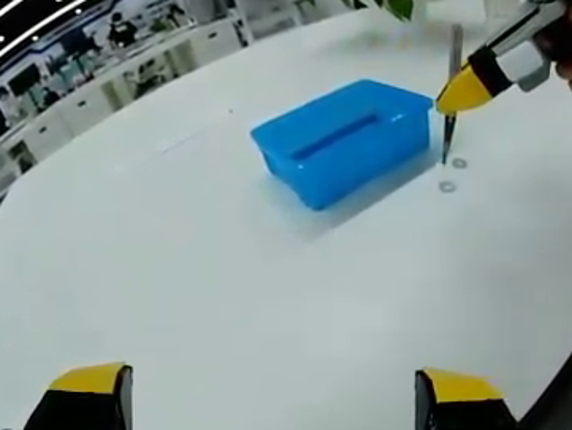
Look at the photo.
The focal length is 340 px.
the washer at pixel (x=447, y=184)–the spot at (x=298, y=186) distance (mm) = 140
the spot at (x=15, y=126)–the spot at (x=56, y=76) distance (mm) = 1030
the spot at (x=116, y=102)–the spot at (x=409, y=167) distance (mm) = 2992
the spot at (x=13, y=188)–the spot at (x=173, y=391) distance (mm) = 994
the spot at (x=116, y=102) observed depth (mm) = 2620
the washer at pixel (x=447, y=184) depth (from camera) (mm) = 286
